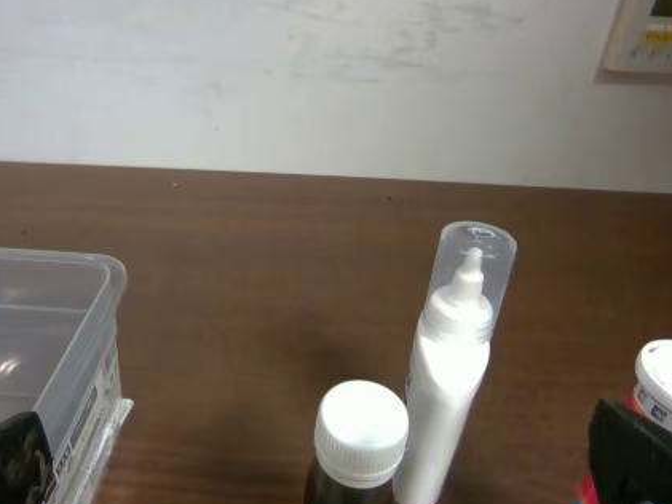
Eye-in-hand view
The camera sees the dark bottle at (359, 460) at a depth of 15.8 centimeters.
Looking at the surface at (77, 99) and the surface at (516, 262), the one further back is the surface at (77, 99).
From the viewpoint of this photo, the spray bottle at (454, 362) is 21.5 centimeters away.
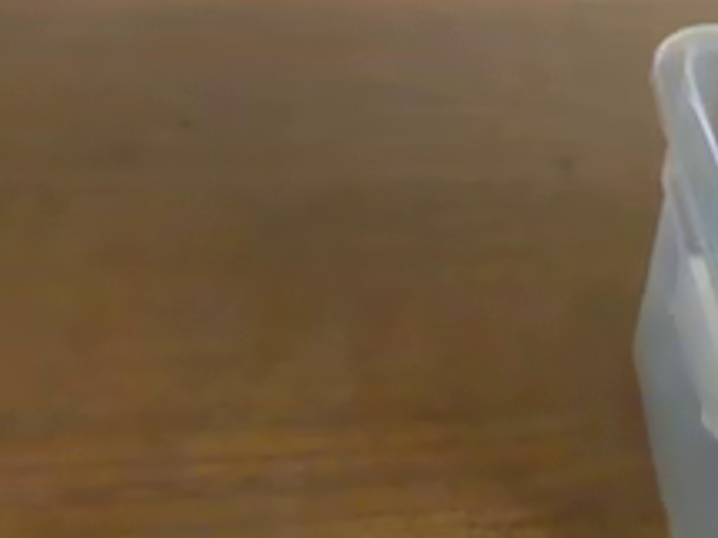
The camera sees the surface at (465, 262) at a depth of 35.5 centimeters.
Looking at the surface at (292, 142) and the surface at (702, 48), the one further back is the surface at (292, 142).
From the viewpoint of this photo, the surface at (125, 436) is 29.8 centimeters away.
